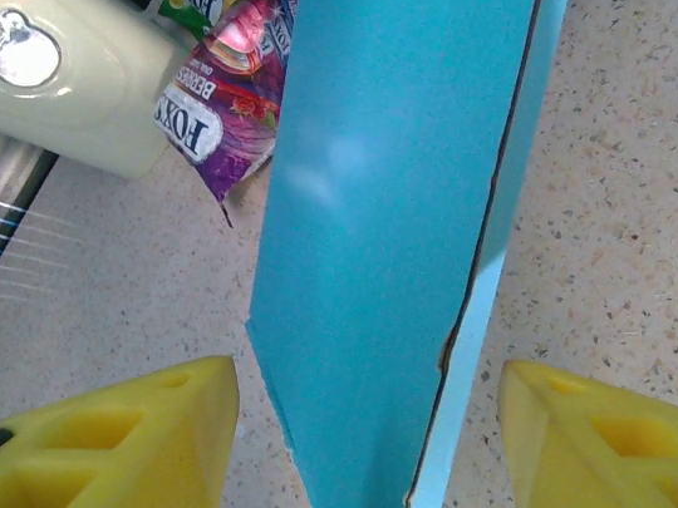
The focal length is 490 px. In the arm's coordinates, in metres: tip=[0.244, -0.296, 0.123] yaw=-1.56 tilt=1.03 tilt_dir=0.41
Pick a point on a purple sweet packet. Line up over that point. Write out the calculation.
Purple sweet packet: pixel (216, 113)
Where the gripper would land: (538, 409)
Gap right in the image ≈ -0.154 m
Gap up in the image ≈ 0.167 m
Image right, in the arm's axes = (cos(yaw), sin(yaw)) = (cos(-1.56), sin(-1.56)) = (0.011, -1.000)
Image up, in the arm's axes = (-sin(yaw), cos(yaw)) = (1.000, 0.011)
Move = gap right × image right + gap up × image up = -0.154 × (0.011, -1.000) + 0.167 × (1.000, 0.011) = (0.165, 0.156) m
New position = tip + move = (0.244, -0.296) + (0.165, 0.156) = (0.409, -0.140) m
Distance to move = √(0.165² + 0.156²) = 0.227 m
Lined up before the move (within 0.02 m)? 0.227 ≥ 0.02, so no
